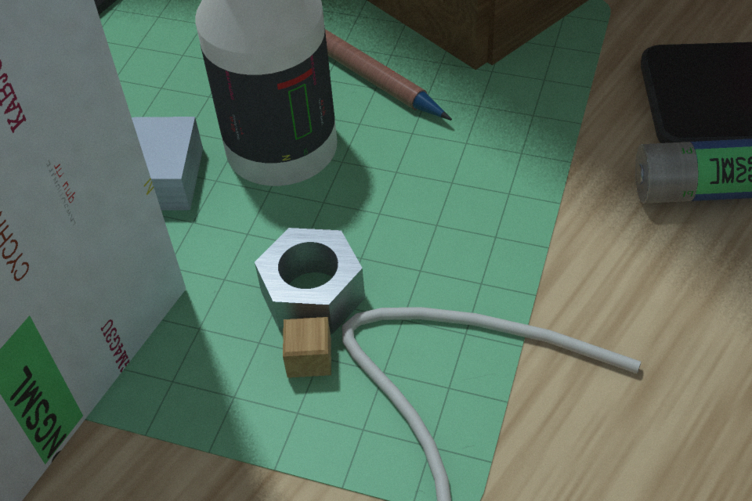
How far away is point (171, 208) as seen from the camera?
462mm

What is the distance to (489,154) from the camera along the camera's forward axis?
0.47m

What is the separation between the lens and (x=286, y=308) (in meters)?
0.40

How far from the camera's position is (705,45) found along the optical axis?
505 mm

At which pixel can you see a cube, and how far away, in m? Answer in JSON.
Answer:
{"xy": [307, 347], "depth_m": 0.390}

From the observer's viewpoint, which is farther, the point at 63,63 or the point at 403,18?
the point at 403,18

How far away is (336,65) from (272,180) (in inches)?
3.46

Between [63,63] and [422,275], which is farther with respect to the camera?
[422,275]

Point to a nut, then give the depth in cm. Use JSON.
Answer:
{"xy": [305, 259], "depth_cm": 42.8}

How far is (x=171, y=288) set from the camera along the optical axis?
0.42 meters

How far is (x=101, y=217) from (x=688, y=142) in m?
0.25

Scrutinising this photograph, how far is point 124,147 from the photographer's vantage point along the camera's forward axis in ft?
1.18

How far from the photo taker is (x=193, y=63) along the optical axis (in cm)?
52.8

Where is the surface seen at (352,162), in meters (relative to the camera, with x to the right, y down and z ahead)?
(-0.011, -0.041, 0.476)

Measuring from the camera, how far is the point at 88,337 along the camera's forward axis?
1.236ft

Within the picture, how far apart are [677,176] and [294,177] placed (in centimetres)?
16.9

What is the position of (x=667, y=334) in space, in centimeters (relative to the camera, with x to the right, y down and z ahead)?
(11.7, 3.4, 40.7)

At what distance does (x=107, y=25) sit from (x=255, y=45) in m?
0.18

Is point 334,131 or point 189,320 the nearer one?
point 189,320
